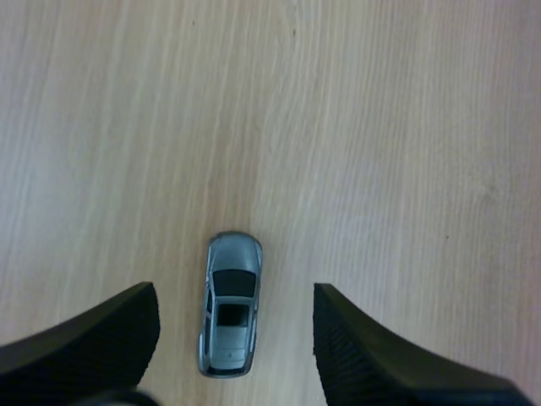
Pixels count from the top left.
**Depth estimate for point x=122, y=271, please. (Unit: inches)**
6.3 in.

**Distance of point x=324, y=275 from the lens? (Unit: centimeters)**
17.8 cm.

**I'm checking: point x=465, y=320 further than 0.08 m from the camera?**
Yes.

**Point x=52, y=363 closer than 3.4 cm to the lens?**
No.

